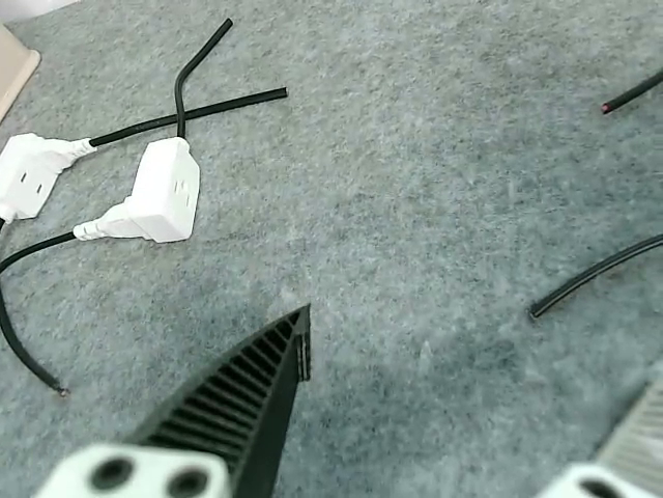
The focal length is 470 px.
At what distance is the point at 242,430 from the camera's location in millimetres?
89

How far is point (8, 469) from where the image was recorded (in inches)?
8.13

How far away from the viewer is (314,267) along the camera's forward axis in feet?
0.664

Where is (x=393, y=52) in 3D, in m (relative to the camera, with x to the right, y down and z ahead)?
(0.034, -0.106, 0.252)

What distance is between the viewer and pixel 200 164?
261 mm

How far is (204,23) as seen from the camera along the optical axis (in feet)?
1.100

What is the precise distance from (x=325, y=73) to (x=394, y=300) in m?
0.146

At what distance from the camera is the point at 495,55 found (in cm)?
22.7

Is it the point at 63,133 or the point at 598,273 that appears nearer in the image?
the point at 598,273

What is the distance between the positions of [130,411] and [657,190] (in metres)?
0.224

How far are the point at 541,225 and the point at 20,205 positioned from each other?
28.5 centimetres

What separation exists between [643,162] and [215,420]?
176mm

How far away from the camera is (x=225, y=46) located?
0.312 metres

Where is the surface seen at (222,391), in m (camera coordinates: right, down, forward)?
(-0.022, 0.029, 0.096)

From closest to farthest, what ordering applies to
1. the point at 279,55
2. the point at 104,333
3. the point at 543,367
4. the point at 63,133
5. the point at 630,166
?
the point at 543,367 < the point at 630,166 < the point at 104,333 < the point at 279,55 < the point at 63,133

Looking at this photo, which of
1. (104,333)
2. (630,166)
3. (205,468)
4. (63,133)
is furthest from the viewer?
(63,133)

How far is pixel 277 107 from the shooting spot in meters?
0.263

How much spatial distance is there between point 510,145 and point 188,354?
0.539ft

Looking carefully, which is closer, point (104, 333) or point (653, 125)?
point (653, 125)

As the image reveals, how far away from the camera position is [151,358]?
209 millimetres

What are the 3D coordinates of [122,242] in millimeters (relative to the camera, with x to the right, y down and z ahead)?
(-112, -4, 252)

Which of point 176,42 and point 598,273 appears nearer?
point 598,273

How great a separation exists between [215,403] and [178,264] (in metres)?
0.148
